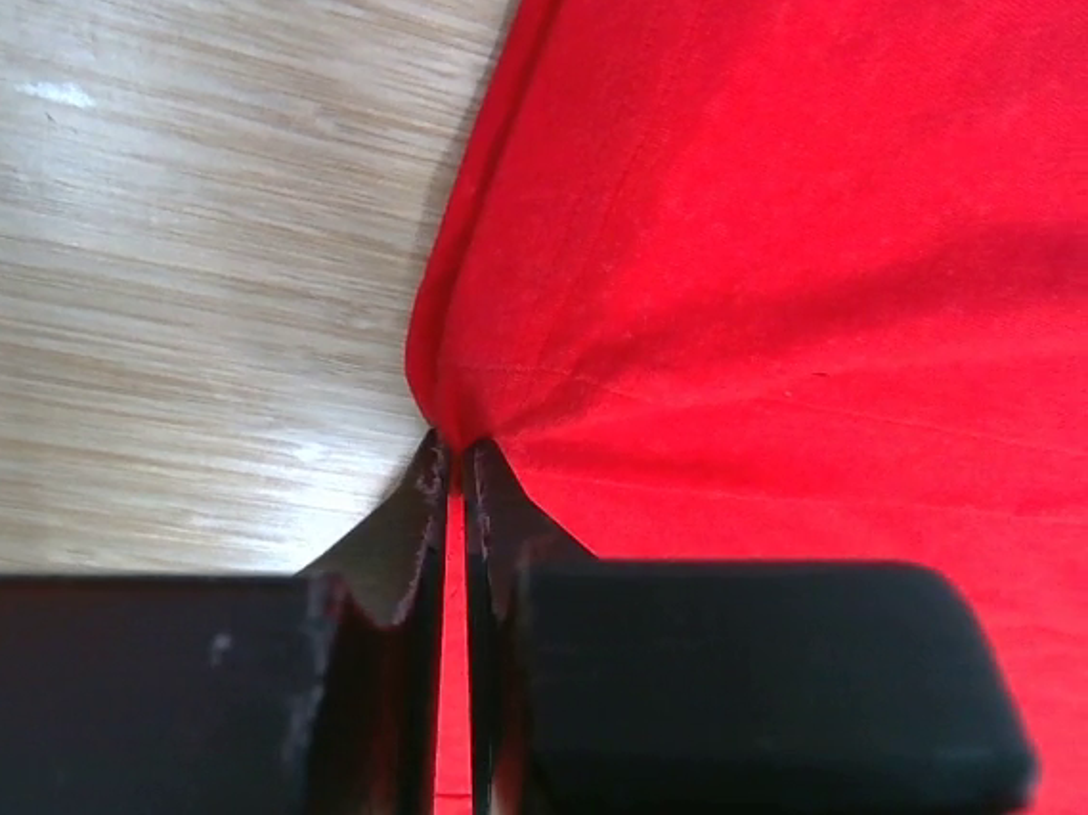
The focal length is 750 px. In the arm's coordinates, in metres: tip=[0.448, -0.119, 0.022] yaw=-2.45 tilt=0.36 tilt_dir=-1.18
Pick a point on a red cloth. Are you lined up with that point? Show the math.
Red cloth: pixel (754, 297)
Where the gripper would land: (457, 429)
Gap right in the image ≈ 0.058 m
Gap up in the image ≈ 0.028 m
Image right, in the arm's axes = (cos(yaw), sin(yaw)) = (cos(-2.45), sin(-2.45)) = (-0.770, -0.638)
Image up, in the arm's axes = (-sin(yaw), cos(yaw)) = (0.638, -0.770)
Move = gap right × image right + gap up × image up = 0.058 × (-0.770, -0.638) + 0.028 × (0.638, -0.770) = (-0.027, -0.059) m
Goal = tip + move = (0.448, -0.119) + (-0.027, -0.059) = (0.421, -0.178) m
Length of the move = √((-0.027)² + (-0.059)²) = 0.065 m
Lined up (within 0.02 m)? 0.065 ≥ 0.02, so no
